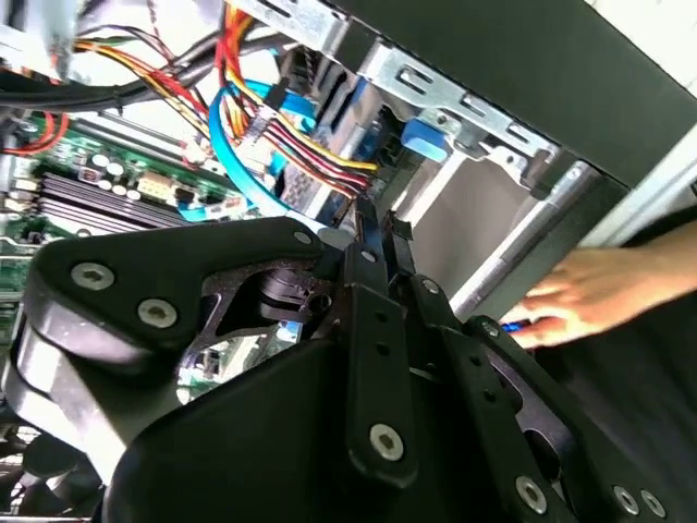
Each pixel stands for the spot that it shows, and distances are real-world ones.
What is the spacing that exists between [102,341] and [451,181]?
0.250 metres

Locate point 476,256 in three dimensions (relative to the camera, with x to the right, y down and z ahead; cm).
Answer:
(6.8, -0.2, 22.5)

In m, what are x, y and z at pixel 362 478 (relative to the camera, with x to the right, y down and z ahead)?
(0.002, 0.030, 0.058)

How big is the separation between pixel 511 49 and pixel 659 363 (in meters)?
0.575

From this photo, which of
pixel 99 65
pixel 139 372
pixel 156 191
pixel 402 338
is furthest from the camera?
pixel 156 191

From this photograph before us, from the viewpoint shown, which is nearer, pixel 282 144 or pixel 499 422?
pixel 499 422

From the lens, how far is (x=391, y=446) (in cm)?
6.4

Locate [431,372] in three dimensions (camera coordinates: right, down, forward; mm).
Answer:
(19, 25, 97)

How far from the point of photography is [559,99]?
0.477 ft

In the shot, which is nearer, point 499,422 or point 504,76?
point 499,422

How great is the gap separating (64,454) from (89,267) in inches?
13.89

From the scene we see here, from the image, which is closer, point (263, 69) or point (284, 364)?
point (284, 364)

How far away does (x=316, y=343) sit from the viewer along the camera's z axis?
88mm

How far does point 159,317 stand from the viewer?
0.227 feet

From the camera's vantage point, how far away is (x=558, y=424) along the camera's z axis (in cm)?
9.5

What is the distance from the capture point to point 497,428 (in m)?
0.076

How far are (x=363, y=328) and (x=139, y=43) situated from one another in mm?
250

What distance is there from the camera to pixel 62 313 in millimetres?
63

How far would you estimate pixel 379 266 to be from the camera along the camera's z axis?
11.7cm

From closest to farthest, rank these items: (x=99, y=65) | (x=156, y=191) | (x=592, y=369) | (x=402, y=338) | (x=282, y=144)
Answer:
(x=402, y=338) → (x=282, y=144) → (x=99, y=65) → (x=156, y=191) → (x=592, y=369)

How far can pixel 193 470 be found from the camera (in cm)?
5.5

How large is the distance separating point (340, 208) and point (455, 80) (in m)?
0.070

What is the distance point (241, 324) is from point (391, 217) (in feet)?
0.252
